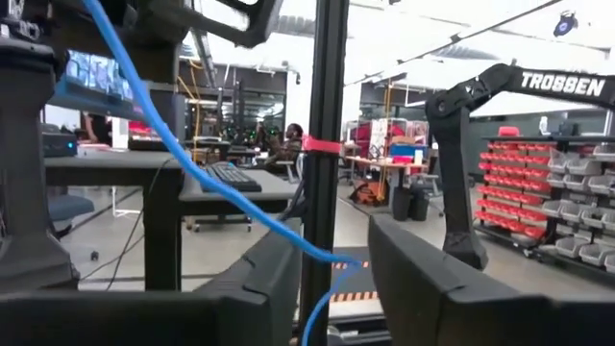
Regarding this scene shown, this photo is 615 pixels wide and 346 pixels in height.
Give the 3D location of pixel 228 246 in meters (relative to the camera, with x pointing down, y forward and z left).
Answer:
(0.651, 2.869, 0.753)

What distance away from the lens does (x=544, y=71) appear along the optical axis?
0.42m

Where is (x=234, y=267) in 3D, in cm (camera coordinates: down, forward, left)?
(1.9, 6.5, 1.6)

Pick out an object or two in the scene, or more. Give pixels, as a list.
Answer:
- strand (192,164)

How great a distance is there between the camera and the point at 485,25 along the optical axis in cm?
406.2

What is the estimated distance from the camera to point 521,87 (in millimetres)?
442

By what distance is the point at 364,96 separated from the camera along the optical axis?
513.4 centimetres

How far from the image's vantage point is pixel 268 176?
1103 millimetres

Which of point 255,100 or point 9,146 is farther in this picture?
point 255,100

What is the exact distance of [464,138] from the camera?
1.642 ft

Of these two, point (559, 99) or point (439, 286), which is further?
point (559, 99)

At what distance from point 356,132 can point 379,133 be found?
1.247 ft

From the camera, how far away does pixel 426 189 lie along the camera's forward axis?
417.9 cm

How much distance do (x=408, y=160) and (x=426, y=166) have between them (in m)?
0.25

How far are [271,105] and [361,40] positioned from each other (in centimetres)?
166.5

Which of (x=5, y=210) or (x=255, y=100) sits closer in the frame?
(x=5, y=210)

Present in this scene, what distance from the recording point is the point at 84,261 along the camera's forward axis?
7.268 feet

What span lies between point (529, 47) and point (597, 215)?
10.344ft
